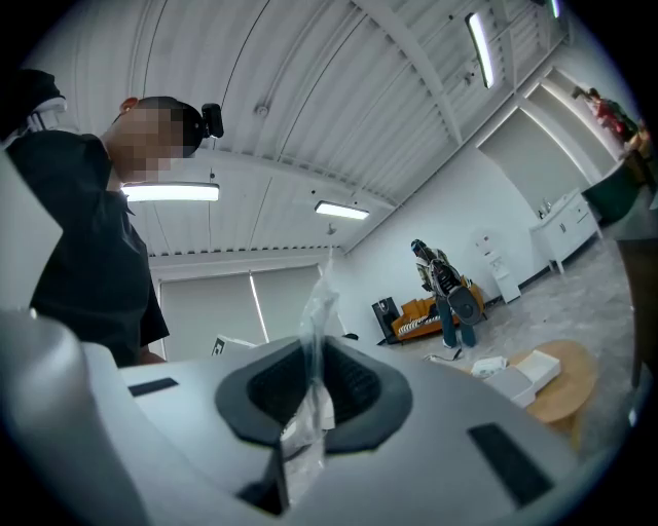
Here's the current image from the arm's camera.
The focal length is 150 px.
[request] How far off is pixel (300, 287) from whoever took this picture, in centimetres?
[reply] 359.3
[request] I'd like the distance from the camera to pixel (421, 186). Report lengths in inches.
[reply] 114.3
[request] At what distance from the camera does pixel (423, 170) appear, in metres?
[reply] 2.658
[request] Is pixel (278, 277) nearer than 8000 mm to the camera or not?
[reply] Yes
